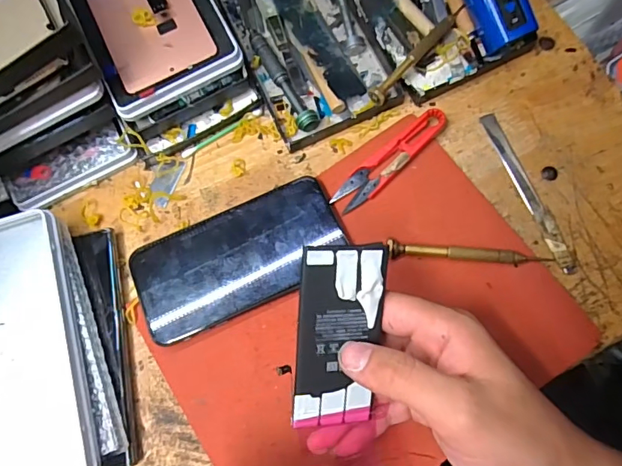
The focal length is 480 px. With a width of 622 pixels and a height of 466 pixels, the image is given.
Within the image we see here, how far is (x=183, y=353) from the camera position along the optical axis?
0.327m

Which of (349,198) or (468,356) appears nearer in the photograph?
(468,356)

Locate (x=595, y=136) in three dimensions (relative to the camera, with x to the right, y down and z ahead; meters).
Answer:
(0.206, -0.070, 0.346)

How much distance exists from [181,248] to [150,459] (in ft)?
0.467

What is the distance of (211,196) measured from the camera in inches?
14.40

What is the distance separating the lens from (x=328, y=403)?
256 millimetres

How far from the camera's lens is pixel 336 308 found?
0.791 feet

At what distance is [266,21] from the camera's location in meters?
0.383

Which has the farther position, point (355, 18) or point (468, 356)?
point (355, 18)

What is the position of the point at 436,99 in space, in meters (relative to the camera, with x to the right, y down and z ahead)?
(0.096, -0.102, 0.366)

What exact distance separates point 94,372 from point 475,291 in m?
0.259

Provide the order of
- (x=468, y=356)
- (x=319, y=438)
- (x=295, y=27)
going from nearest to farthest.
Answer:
(x=468, y=356), (x=319, y=438), (x=295, y=27)

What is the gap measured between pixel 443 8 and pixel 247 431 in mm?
343

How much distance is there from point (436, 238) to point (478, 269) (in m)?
0.035

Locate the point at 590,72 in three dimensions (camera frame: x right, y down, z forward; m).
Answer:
(0.210, -0.120, 0.358)

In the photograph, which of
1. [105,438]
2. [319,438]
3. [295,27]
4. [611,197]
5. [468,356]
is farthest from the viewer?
[295,27]

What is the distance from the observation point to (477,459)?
0.208 metres

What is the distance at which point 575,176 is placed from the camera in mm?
341

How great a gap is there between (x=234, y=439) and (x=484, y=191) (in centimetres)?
24.3

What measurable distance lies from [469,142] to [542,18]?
119 millimetres

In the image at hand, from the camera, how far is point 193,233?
1.117 ft

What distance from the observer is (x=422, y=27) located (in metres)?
0.366
